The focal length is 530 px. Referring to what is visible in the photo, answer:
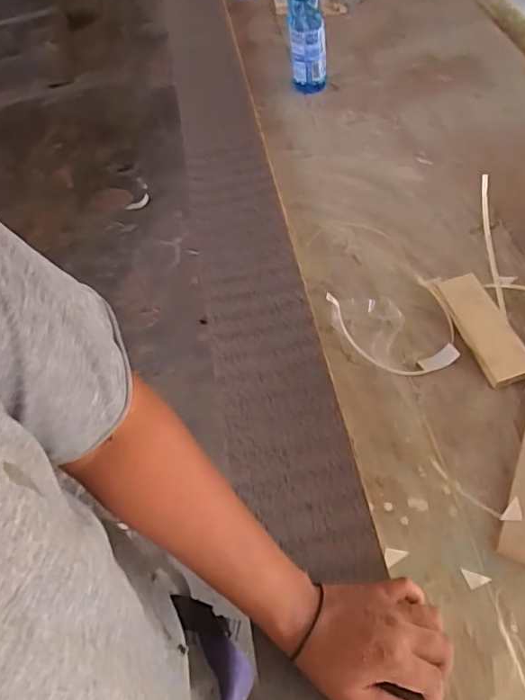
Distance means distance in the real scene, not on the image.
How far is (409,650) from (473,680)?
0.08 m

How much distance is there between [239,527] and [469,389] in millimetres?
318

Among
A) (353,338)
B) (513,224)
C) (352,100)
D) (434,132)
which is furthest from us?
(352,100)

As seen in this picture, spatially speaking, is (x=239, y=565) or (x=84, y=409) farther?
(x=239, y=565)

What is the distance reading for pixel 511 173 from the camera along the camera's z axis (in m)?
0.79

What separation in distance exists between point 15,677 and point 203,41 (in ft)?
4.30

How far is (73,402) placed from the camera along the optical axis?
1.078ft

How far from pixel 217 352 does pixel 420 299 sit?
266mm

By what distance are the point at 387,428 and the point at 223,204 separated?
42.6cm

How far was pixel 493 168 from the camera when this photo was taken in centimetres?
79.6

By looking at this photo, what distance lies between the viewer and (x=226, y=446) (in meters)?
0.57

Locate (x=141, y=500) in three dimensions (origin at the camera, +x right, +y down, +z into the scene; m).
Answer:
(-0.084, 0.106, 0.386)

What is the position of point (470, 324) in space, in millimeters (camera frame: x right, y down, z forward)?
(249, -31, 626)

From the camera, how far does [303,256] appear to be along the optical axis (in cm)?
73.3

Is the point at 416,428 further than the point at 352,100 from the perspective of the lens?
No

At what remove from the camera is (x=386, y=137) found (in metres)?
0.86

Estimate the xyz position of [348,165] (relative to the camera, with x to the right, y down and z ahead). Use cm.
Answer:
(14.0, -29.8, 84.4)

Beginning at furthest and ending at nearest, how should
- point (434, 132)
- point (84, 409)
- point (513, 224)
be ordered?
point (434, 132), point (513, 224), point (84, 409)

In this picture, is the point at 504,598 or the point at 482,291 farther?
the point at 482,291

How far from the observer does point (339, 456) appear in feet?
1.77

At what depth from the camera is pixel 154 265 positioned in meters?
1.92

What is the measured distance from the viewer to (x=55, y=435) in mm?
333

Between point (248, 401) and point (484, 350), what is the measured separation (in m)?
0.27
